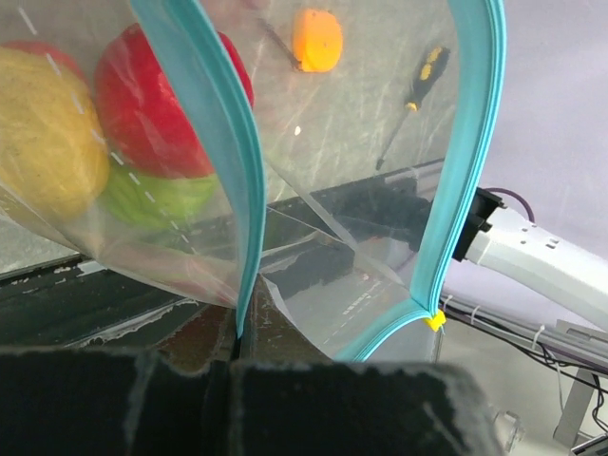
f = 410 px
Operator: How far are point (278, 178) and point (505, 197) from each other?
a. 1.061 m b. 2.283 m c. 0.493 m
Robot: c.
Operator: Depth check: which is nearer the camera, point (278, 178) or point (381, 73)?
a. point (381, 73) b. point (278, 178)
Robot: b.
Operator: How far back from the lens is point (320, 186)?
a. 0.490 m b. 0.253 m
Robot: a.
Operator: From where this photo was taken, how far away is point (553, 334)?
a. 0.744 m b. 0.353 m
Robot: a.
